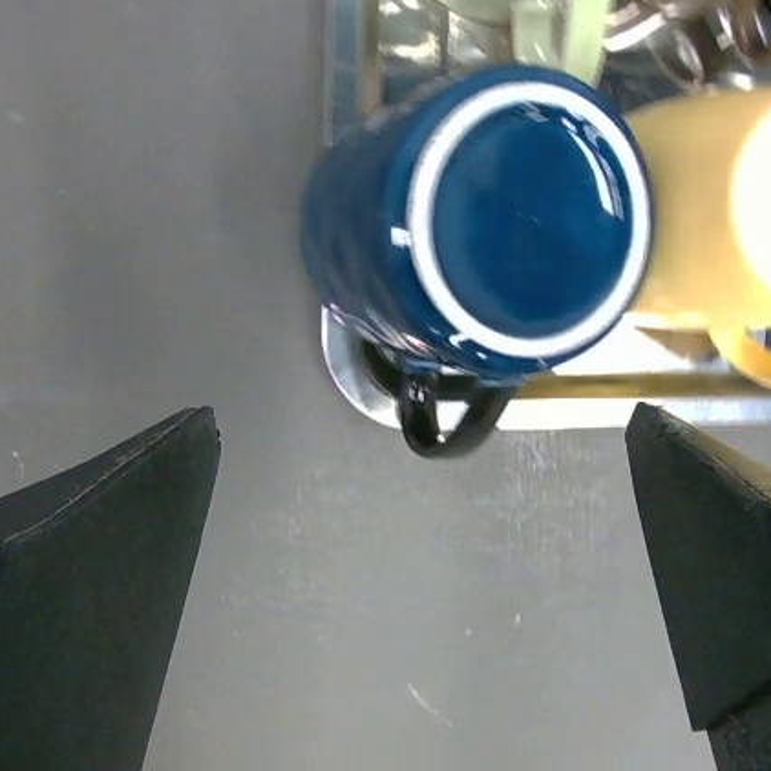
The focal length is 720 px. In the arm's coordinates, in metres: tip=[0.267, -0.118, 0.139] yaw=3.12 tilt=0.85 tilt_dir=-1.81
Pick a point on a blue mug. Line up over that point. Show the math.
Blue mug: at (475, 236)
Going straight down, the gripper lands at: (351, 374)
Error right in the image ≈ 0.021 m
Error up in the image ≈ 0.042 m
Image right, in the arm's axes = (cos(yaw), sin(yaw)) = (cos(3.12), sin(3.12)) = (-1.000, 0.022)
Image up, in the arm's axes = (-sin(yaw), cos(yaw)) = (-0.022, -1.000)
Move = error right × image right + error up × image up = 0.021 × (-1.000, 0.022) + 0.042 × (-0.022, -1.000) = (-0.022, -0.042) m
Target = tip + move = (0.267, -0.118) + (-0.022, -0.042) = (0.245, -0.160) m
Distance to move = √((-0.022)² + (-0.042)²) = 0.047 m
Lined up before the move (within 0.02 m)? 0.047 ≥ 0.02, so no
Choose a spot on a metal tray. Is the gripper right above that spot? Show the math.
Metal tray: at (391, 39)
Going straight down, the gripper lands at: (351, 374)
Error right in the image ≈ 0.016 m
Error up in the image ≈ 0.122 m
Image right, in the arm's axes = (cos(yaw), sin(yaw)) = (cos(3.12), sin(3.12)) = (-1.000, 0.022)
Image up, in the arm's axes = (-sin(yaw), cos(yaw)) = (-0.022, -1.000)
Move = error right × image right + error up × image up = 0.016 × (-1.000, 0.022) + 0.122 × (-0.022, -1.000) = (-0.019, -0.122) m
Target = tip + move = (0.267, -0.118) + (-0.019, -0.122) = (0.248, -0.240) m
Distance to move = √((-0.019)² + (-0.122)²) = 0.123 m
Lined up (within 0.02 m)? 0.123 ≥ 0.02, so no
